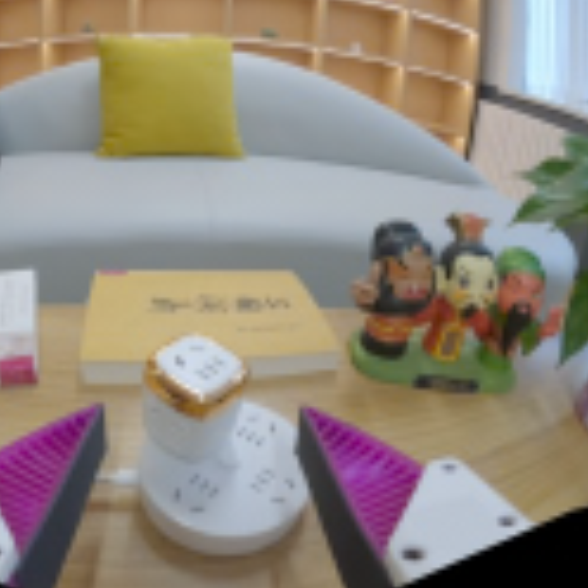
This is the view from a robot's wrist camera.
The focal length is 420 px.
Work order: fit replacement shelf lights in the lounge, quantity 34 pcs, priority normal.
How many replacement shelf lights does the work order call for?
The work order calls for 34 pcs.
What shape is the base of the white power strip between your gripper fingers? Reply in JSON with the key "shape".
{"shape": "round"}
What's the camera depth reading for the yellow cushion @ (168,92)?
0.970m
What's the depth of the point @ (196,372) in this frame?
0.187m
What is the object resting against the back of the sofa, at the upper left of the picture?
A yellow cushion
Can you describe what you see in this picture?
Your gripper is over a wooden table holding a white power socket tower, a yellow book and a colorful figurine of three characters, with a curved grey sofa and lit wooden shelves behind.
